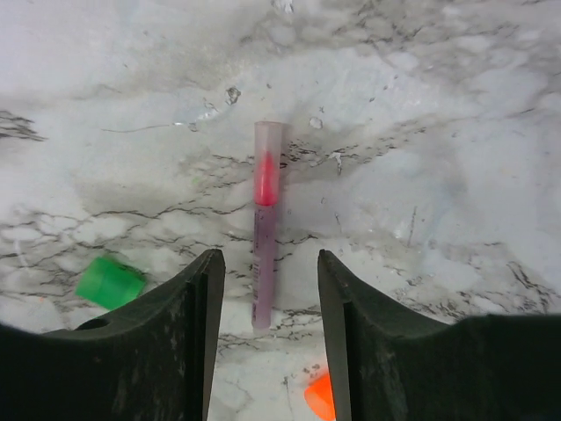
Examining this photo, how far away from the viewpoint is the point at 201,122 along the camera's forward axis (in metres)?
0.169

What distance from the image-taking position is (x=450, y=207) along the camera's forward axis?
17.5cm

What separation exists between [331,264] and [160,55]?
0.404ft

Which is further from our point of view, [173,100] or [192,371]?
[173,100]

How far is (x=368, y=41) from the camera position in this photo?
0.497 feet

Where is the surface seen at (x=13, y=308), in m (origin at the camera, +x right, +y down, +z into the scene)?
(-0.170, 0.063, 0.218)

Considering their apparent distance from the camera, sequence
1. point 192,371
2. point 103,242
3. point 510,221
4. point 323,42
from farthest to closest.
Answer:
point 103,242, point 510,221, point 323,42, point 192,371

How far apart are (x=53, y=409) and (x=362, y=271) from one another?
16.5cm

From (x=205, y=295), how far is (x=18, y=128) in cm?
14.7

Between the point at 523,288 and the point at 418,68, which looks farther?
the point at 523,288

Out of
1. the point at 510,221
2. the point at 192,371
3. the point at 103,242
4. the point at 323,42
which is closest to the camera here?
the point at 192,371

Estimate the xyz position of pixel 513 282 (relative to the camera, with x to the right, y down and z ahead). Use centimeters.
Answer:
(12.9, 4.0, 18.7)

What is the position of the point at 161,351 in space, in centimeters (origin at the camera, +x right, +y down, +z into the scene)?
(-2.5, 3.0, 7.2)

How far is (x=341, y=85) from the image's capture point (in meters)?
0.159

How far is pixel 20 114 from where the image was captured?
0.174m

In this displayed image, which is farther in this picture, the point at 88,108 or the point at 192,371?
the point at 88,108

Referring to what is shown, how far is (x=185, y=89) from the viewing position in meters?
0.164

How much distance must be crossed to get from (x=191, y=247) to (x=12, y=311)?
13.2 centimetres

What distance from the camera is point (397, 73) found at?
0.509 ft

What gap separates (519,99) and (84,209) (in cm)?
22.6

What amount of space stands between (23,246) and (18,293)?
36 mm

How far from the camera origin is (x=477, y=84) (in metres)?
0.154

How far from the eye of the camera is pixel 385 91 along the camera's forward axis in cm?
15.8
